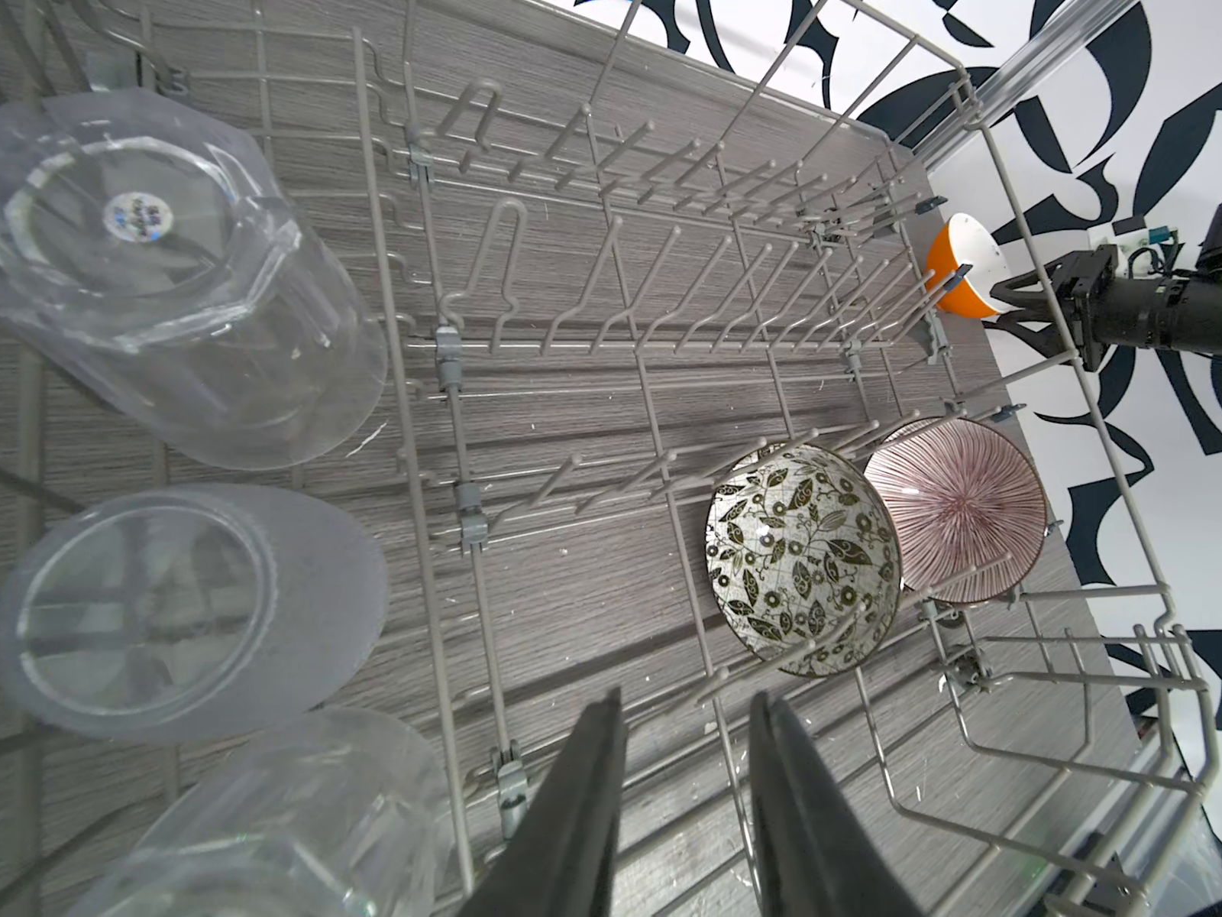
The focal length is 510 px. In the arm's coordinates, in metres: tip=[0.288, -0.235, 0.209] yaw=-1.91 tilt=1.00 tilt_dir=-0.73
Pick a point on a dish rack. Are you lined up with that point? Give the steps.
Dish rack: at (631, 243)
Going straight down, the gripper lands at: (474, 705)
Error right in the image ≈ 0.066 m
Error up in the image ≈ 0.291 m
Image right, in the arm's axes = (cos(yaw), sin(yaw)) = (cos(-1.91), sin(-1.91)) = (-0.333, -0.943)
Image up, in the arm's axes = (-sin(yaw), cos(yaw)) = (0.943, -0.333)
Move = error right * image right + error up * image up = 0.066 * (-0.333, -0.943) + 0.291 * (0.943, -0.333) = (0.252, -0.159) m
New position = tip + move = (0.288, -0.235) + (0.252, -0.159) = (0.540, -0.394) m
Length of the move = sqrt(0.252^2 + (-0.159)^2) = 0.298 m
Lined up (within 0.02 m)? 0.298 >= 0.02, so no
